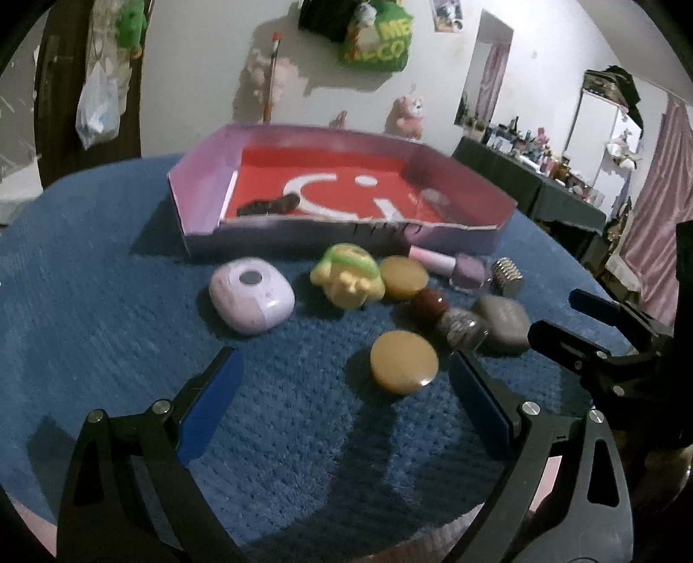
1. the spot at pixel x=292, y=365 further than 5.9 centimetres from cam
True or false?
True
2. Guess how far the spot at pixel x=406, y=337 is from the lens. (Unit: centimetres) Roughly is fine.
14
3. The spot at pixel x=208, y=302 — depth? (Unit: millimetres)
155
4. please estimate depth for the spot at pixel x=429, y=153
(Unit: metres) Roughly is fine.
0.37
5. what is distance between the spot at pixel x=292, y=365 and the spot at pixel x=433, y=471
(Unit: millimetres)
92
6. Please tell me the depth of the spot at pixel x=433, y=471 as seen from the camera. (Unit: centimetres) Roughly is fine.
10
